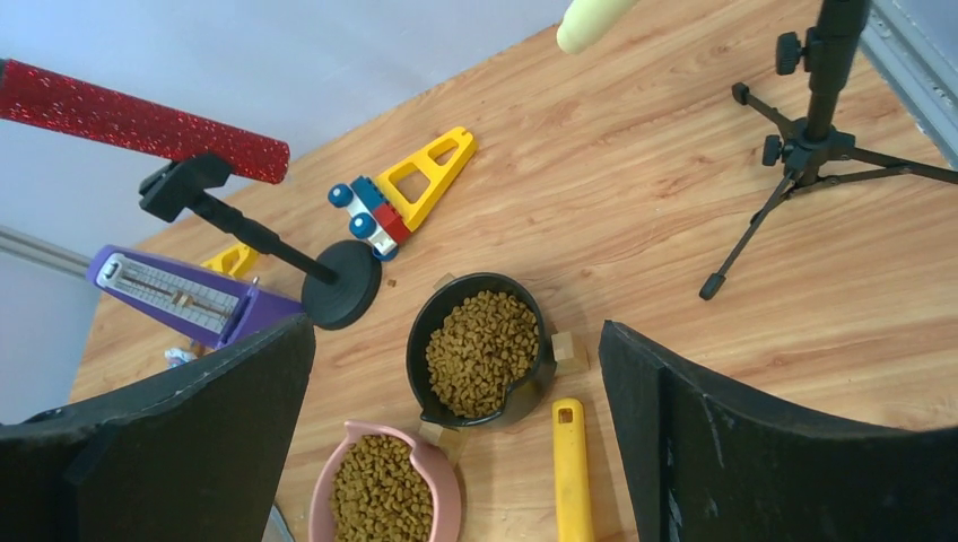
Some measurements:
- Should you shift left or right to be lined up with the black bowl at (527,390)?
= right
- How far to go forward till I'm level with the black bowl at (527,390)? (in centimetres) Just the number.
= 7.7
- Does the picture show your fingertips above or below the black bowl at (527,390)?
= above
